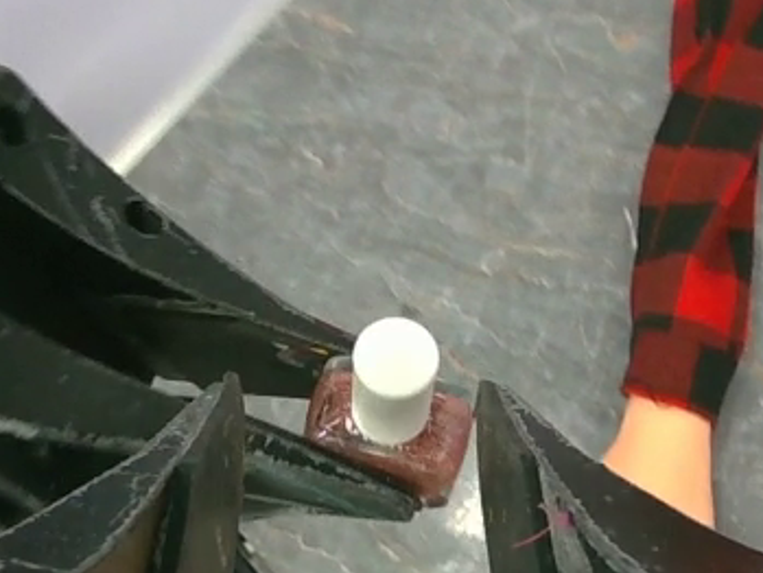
need width of the white cap
Roughly 0.5 inches.
how far between the bottle at (383, 412) and the white cap at (392, 355)
Approximately 0.6 inches.
The white cap — depth?
That's 6.0 inches.
